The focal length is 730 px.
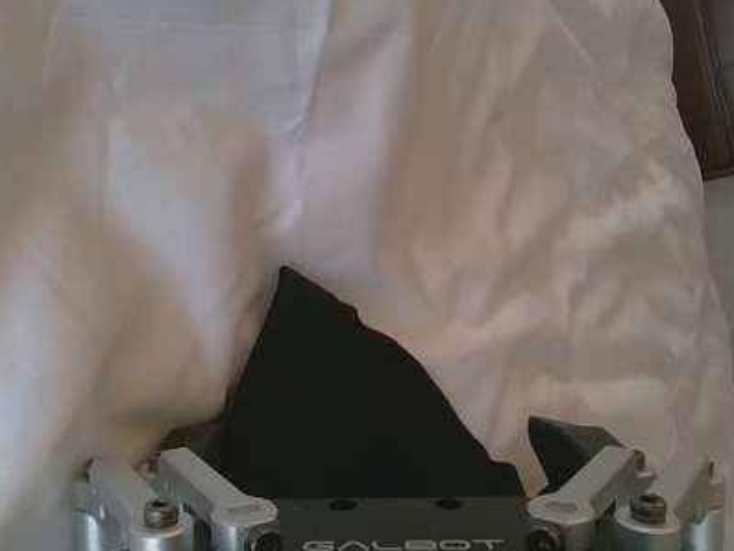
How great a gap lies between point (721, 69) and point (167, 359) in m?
2.983

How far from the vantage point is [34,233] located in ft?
0.482

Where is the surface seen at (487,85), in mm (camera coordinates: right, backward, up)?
(61, -373, 96)

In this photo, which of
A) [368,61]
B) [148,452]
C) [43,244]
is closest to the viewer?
[43,244]

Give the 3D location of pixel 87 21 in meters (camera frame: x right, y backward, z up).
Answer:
(-0.059, -0.151, 0.054)

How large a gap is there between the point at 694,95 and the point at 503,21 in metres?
2.707

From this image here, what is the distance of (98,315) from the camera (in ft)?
0.532

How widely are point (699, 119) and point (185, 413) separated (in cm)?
298.1

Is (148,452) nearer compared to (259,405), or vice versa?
(148,452)

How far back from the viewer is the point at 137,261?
0.177m

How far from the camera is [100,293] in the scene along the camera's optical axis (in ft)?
0.536

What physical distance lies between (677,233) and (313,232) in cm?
81.7

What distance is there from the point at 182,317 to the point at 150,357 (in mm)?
16

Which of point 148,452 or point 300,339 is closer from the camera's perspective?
point 148,452

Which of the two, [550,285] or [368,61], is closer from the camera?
[368,61]

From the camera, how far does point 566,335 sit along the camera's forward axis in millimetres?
454

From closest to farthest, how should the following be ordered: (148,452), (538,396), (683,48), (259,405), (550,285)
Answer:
1. (148,452)
2. (259,405)
3. (538,396)
4. (550,285)
5. (683,48)

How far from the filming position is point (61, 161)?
15.2 cm

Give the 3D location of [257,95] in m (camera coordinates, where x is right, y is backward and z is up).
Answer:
(-0.032, -0.212, 0.053)

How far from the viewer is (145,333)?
6.90 inches

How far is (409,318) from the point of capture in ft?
0.918

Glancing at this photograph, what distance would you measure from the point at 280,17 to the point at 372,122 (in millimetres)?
63

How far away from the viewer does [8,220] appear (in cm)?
14.2
